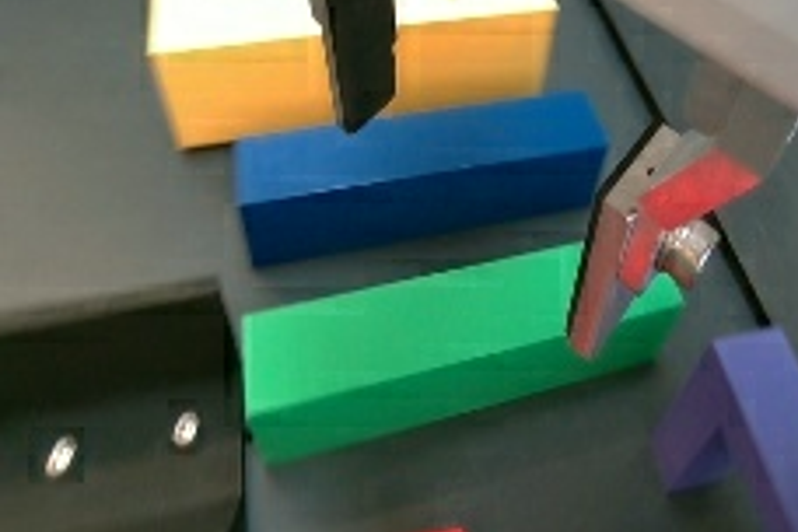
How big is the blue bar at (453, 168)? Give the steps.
Actual size ≈ 19.4 cm
Opposite edges: (240, 204), (606, 143)
Apparent size = √((606 - 240)² + (204 - 143)²) = 371 px
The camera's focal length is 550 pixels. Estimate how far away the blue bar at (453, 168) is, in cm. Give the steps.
Depth = focal length · actual size / apparent size = 550 · 19.4 / 371 = 28.8 cm
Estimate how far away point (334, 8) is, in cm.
13.7
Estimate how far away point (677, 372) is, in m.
0.280
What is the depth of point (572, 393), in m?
0.270
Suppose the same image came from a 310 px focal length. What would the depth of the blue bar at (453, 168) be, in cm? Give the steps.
Depth = focal length · actual size / apparent size = 310 · 19.4 / 371 = 16.2 cm
